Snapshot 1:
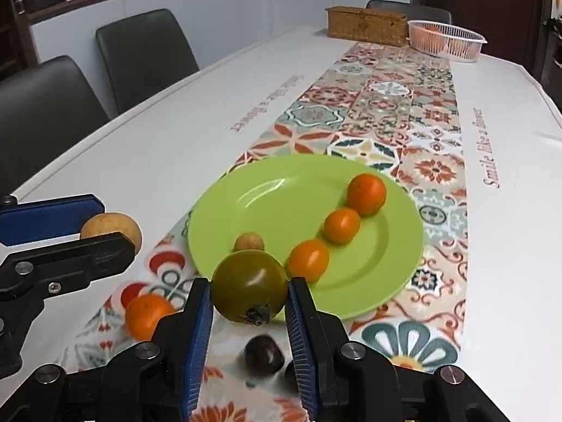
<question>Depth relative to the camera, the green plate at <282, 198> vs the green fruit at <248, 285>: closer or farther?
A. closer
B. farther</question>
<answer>B. farther</answer>
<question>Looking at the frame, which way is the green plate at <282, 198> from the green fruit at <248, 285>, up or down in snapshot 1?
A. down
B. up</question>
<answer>B. up</answer>
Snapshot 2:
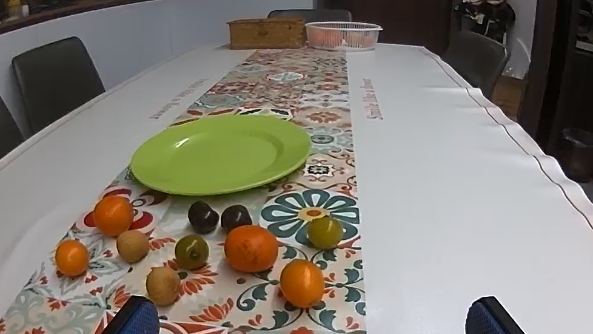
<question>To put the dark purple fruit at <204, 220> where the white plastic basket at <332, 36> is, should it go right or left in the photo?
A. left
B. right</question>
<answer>B. right</answer>
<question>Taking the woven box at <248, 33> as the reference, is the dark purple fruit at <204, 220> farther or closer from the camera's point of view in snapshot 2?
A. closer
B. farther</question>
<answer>A. closer</answer>
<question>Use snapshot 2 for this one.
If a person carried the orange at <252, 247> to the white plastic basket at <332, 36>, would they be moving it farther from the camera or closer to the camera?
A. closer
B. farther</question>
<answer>B. farther</answer>
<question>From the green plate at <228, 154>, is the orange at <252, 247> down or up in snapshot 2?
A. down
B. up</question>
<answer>A. down</answer>
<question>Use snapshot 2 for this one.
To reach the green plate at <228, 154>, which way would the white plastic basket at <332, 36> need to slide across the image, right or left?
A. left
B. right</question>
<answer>A. left</answer>
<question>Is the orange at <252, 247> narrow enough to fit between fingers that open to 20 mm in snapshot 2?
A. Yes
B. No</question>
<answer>B. No</answer>
